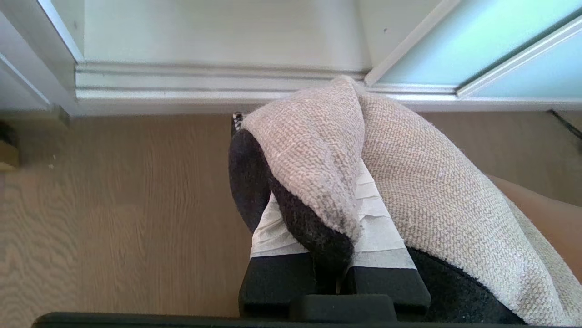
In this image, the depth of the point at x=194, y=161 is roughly 0.720 metres.
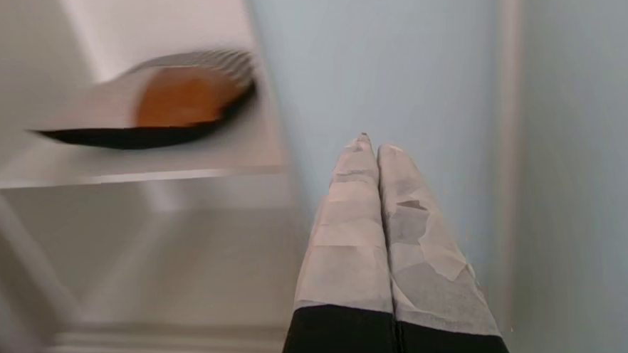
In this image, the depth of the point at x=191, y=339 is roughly 1.040 metres.
